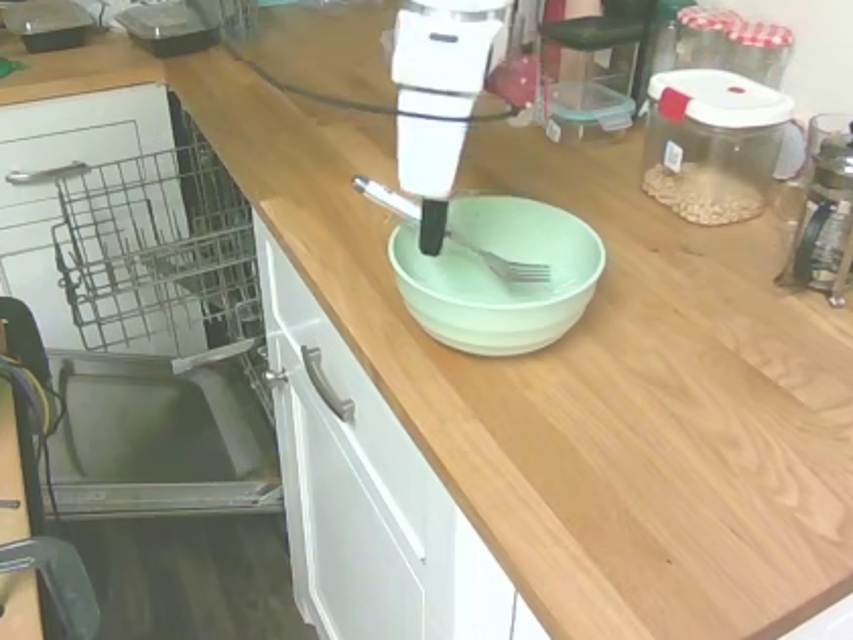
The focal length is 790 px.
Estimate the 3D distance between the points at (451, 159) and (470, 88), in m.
0.05
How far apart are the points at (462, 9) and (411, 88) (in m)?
0.07
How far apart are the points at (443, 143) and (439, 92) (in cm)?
3.6
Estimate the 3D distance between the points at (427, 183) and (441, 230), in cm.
12.8
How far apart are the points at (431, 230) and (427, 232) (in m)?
0.005
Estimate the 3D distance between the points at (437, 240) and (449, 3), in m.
0.22
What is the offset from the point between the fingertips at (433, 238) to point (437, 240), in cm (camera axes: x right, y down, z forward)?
0.3, 0.2, -1.0
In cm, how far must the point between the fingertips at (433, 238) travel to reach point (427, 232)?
1.6
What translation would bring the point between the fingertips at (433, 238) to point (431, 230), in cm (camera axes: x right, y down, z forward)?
-0.2, -0.8, -1.7
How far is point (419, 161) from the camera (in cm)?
57.1
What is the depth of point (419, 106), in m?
0.56
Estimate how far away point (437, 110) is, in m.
0.56
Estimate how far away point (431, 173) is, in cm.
57.3
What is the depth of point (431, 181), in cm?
57.6
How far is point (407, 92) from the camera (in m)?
0.56
